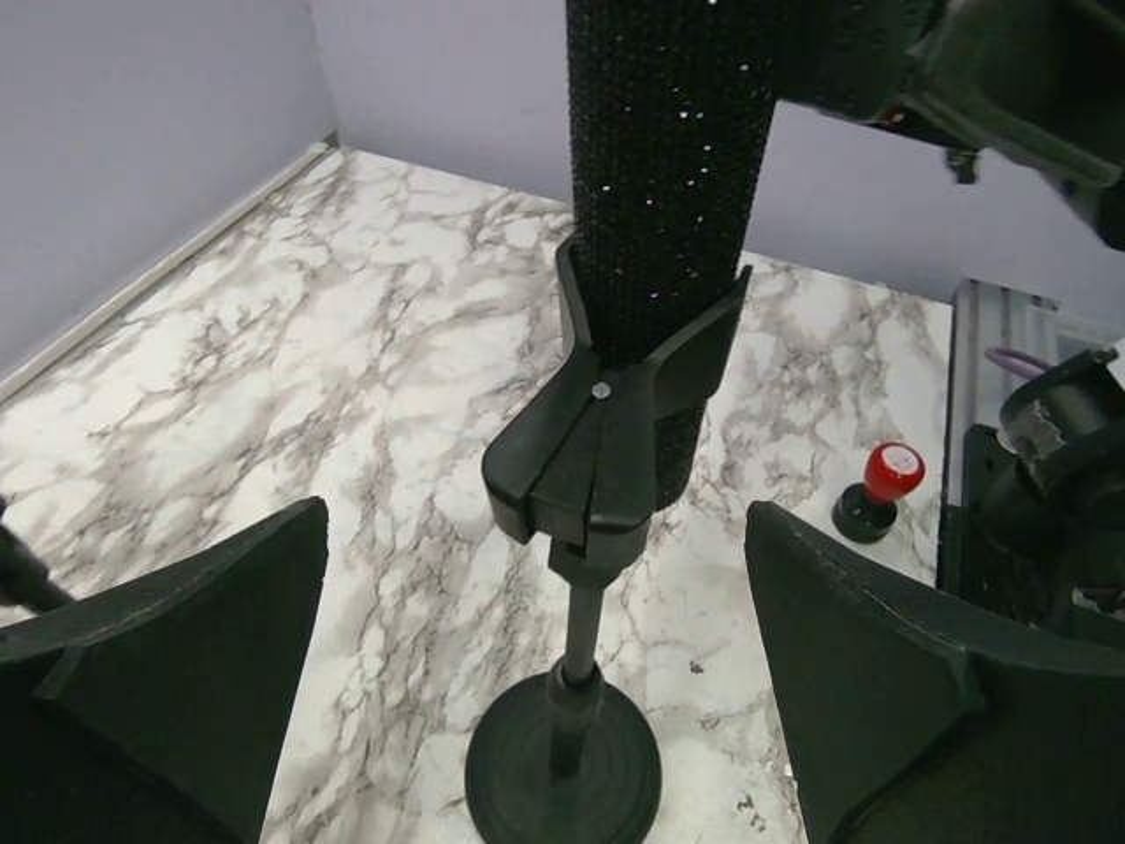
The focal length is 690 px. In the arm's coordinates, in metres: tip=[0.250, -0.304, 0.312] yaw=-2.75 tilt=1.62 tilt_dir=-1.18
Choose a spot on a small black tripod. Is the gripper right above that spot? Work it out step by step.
Small black tripod: at (565, 756)
Where the gripper would land: (537, 517)
Error right in the picture ≈ 0.011 m
Error up in the picture ≈ 0.026 m, ignoring height (the point only appears below the landing spot because of the viewpoint)
Picture right, in the arm's axes = (cos(yaw), sin(yaw)) = (cos(-2.75), sin(-2.75)) = (-0.924, -0.382)
Picture up, in the arm's axes = (-sin(yaw), cos(yaw)) = (0.382, -0.924)
Move = error right · picture right + error up · picture up = 0.011 · (-0.924, -0.382) + 0.026 · (0.382, -0.924) = (0.000, -0.028) m
Target = tip + move = (0.250, -0.304) + (0.000, -0.028) = (0.250, -0.332) m
Length of the move = √(0.000² + (-0.028)²) = 0.028 m
Lined up (within 0.02 m)? 0.028 ≥ 0.02, so no
